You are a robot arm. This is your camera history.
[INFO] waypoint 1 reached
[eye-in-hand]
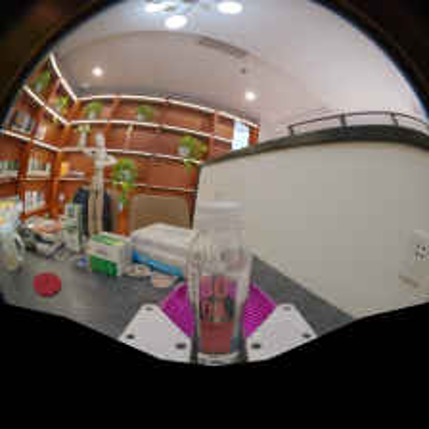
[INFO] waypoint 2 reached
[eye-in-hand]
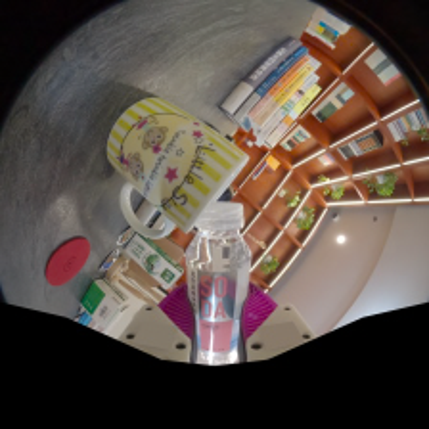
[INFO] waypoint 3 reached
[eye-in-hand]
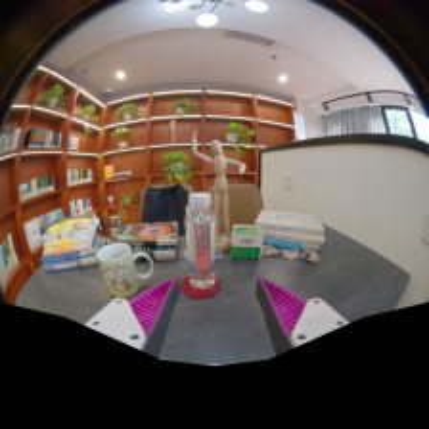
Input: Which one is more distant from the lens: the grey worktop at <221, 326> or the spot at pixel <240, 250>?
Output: spot at pixel <240, 250>
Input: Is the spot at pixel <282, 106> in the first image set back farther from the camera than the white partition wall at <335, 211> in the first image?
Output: Yes.
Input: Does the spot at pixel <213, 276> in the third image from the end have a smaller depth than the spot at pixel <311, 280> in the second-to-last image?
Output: Yes.
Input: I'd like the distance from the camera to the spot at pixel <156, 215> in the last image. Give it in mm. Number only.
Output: 1069
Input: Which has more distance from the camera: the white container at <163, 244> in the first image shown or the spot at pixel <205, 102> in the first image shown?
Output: spot at pixel <205, 102> in the first image shown
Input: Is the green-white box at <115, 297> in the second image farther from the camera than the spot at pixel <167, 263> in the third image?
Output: No.
